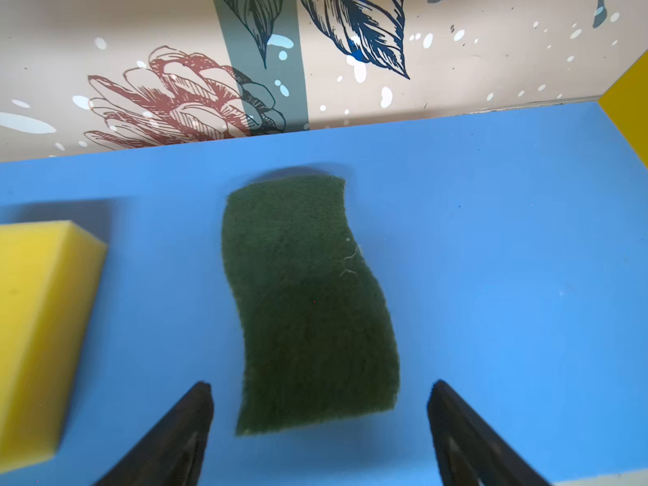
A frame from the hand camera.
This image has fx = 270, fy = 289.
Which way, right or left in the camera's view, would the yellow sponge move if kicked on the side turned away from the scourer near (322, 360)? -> right
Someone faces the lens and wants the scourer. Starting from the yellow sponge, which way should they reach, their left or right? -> left
